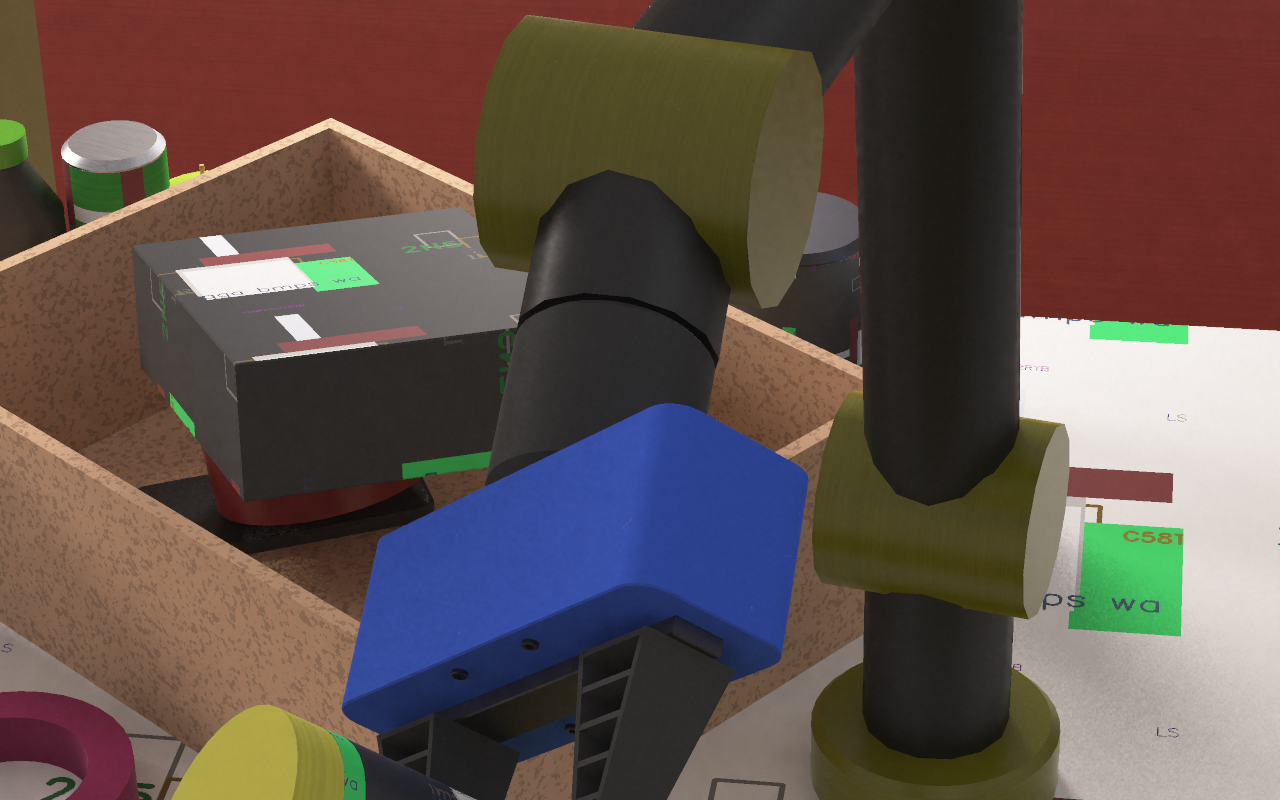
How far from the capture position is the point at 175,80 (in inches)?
88.04

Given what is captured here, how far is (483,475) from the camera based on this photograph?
5.669 ft

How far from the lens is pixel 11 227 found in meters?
1.74

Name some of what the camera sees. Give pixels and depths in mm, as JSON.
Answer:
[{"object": "box", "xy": [331, 348], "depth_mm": 1483}]

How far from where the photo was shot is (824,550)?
142.3cm

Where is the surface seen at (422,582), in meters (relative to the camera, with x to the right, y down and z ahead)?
(-0.064, 0.054, 1.028)

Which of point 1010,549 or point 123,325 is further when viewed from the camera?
point 123,325

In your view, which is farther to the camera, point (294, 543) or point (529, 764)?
point (294, 543)

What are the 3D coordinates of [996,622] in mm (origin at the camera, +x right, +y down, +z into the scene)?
(149, 93, 1446)

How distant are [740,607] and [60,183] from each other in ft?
4.64

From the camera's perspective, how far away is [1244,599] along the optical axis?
5.344 feet

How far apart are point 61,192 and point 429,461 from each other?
2.798 feet

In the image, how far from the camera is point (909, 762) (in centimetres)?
146.9

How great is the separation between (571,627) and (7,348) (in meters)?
0.79

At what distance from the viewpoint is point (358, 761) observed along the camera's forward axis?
0.91 m

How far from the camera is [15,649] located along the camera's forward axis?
161.2 centimetres

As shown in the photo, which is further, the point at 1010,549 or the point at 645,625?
the point at 1010,549

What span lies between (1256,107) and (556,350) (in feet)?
3.91
